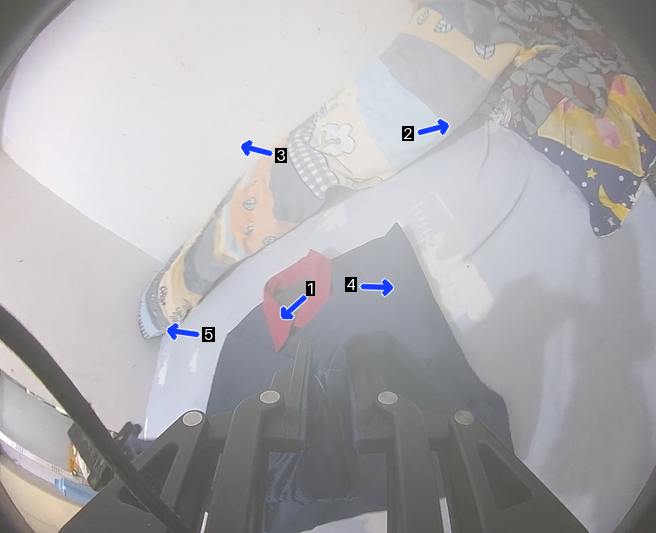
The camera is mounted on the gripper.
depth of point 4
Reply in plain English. I'd estimate 321 millimetres.
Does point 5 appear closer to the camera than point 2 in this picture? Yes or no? No.
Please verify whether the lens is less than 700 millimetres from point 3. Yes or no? No.
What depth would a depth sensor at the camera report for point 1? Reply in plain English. It's roughly 462 millimetres from the lens.
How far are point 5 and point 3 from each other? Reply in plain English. The distance is about 912 millimetres.
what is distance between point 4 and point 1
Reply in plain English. Approximately 221 millimetres.
